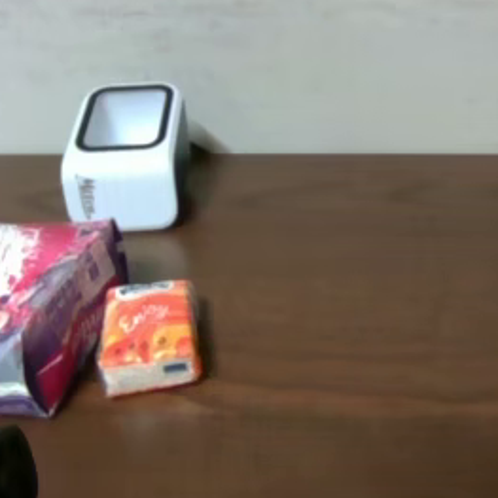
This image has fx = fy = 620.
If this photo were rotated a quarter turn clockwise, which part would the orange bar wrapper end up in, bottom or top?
Top

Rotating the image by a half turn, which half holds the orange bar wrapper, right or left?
Right

